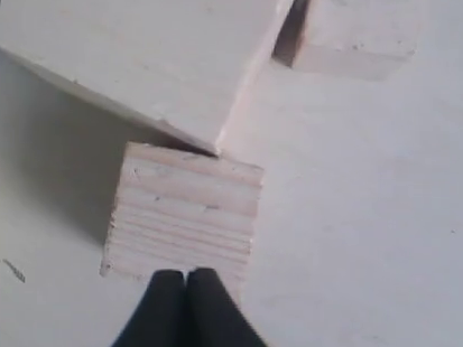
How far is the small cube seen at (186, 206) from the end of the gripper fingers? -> 7.4 centimeters
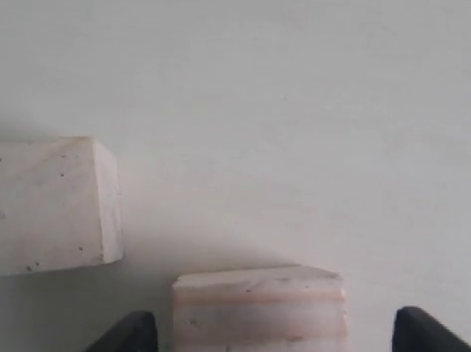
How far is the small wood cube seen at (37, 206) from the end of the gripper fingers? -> 8.2 centimeters
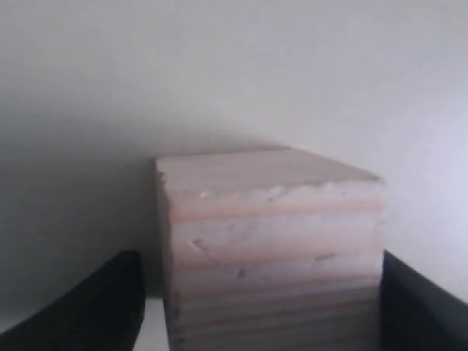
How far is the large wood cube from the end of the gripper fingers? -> 4.4 centimeters
